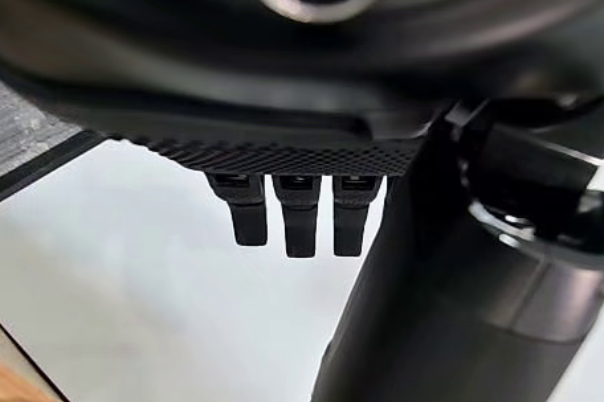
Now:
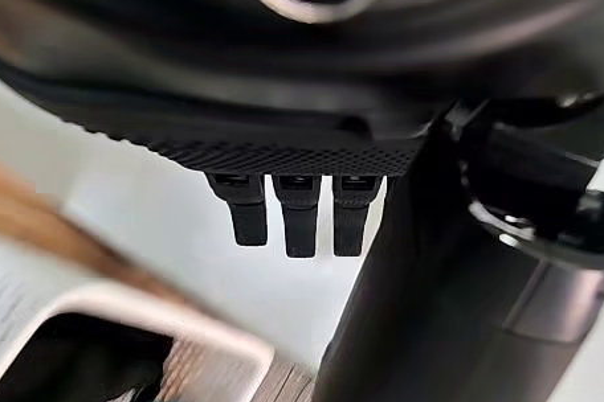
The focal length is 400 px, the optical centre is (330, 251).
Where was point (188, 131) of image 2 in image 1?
on the gripper
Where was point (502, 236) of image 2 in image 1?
on the gripper
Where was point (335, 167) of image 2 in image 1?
on the gripper
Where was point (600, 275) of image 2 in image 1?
on the gripper
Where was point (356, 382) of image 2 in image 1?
on the gripper
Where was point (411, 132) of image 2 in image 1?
on the gripper
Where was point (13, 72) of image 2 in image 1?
on the gripper
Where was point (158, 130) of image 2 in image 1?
on the gripper
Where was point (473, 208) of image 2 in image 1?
on the gripper
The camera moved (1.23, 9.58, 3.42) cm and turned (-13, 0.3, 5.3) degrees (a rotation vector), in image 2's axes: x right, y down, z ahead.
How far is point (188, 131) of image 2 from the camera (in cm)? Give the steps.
Same point in image 1: it moves with the camera, so can't triangulate
Estimated depth ≈ 6.4 cm
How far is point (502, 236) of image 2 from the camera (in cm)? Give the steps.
Same point in image 1: it moves with the camera, so can't triangulate
Estimated depth ≈ 5.0 cm
